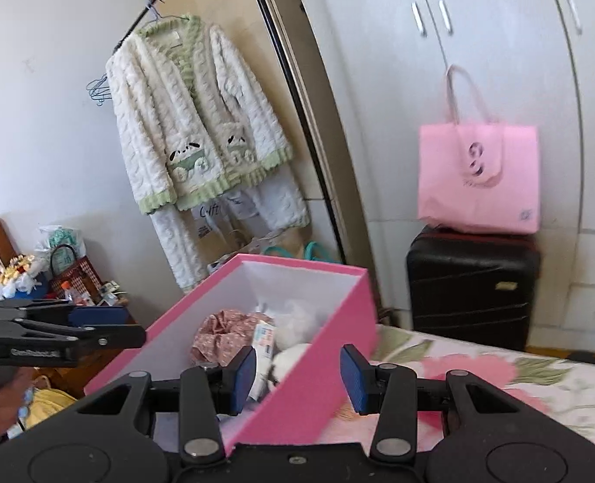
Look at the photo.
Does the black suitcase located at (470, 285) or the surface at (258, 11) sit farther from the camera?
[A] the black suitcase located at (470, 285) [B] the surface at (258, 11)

[B]

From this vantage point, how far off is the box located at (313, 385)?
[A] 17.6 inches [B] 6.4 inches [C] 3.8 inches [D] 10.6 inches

[D]

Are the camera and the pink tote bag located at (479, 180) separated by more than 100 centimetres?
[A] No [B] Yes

[A]

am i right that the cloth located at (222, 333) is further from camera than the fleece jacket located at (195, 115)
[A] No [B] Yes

[A]

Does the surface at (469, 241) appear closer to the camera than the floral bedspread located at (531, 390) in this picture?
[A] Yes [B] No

[B]

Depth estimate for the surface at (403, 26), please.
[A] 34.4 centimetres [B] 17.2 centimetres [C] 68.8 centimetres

[C]

